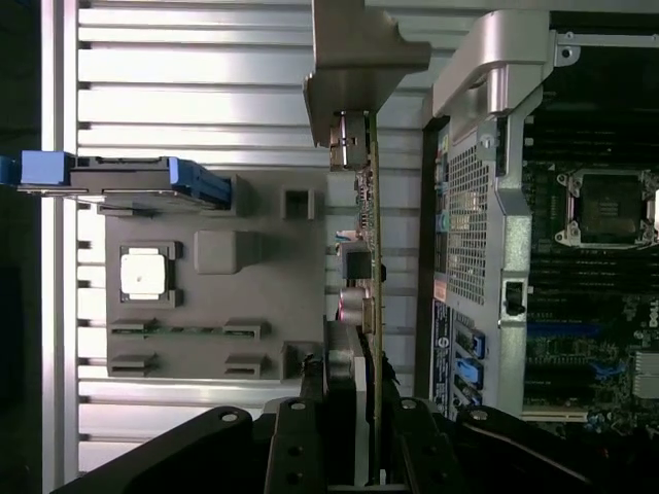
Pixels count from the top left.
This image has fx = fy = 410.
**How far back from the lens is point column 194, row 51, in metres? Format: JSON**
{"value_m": 0.403}

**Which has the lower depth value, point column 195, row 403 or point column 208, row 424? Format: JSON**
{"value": "point column 208, row 424"}

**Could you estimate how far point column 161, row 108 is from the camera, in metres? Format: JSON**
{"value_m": 0.405}

